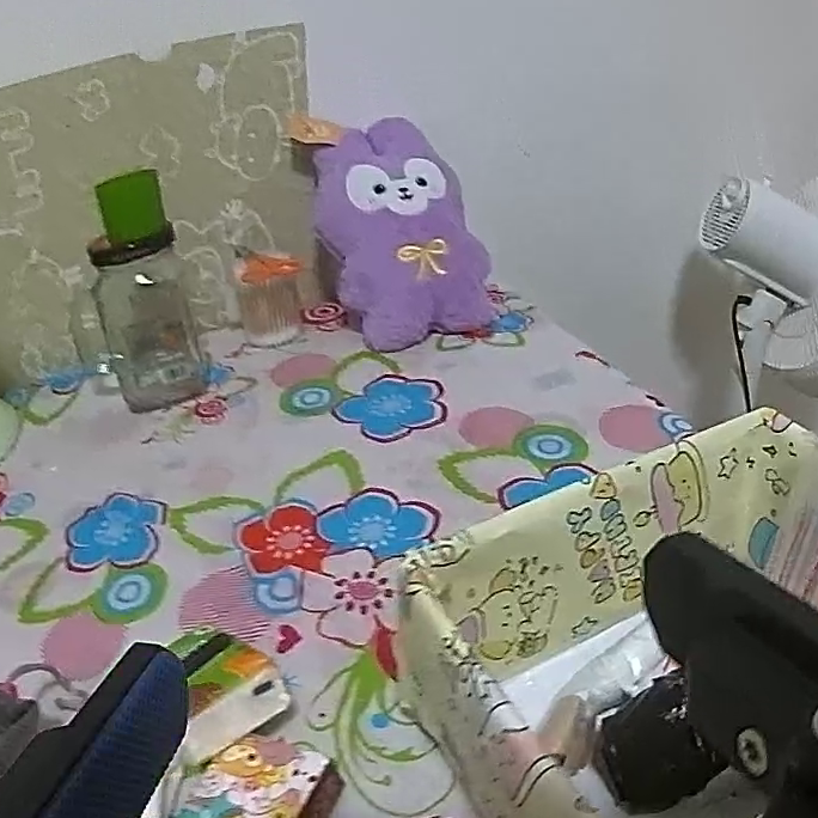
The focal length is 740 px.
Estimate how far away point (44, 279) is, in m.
0.59
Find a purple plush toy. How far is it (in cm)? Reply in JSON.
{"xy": [414, 272], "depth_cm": 60.3}
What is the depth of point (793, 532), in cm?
29.7
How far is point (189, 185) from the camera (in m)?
0.61
